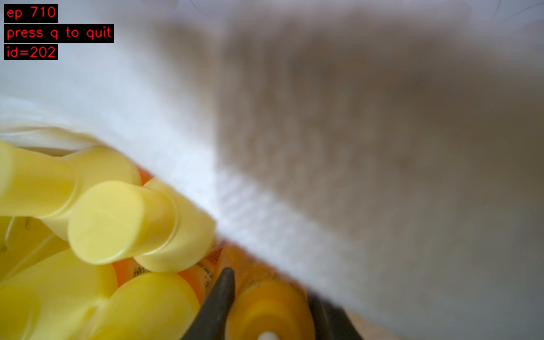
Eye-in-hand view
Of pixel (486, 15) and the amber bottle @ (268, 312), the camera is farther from pixel (486, 15).
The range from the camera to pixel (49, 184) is 8.1 centimeters.
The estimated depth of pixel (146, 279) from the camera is 9.9 centimeters.
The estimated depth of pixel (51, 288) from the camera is 9.0 centimeters.
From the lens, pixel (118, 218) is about 6.7 centimeters away.
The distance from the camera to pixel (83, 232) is 6.7 centimeters.
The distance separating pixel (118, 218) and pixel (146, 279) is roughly 5.1 centimeters.
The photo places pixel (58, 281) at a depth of 9.2 centimeters.
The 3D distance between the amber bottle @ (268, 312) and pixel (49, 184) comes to 10.3 centimeters.
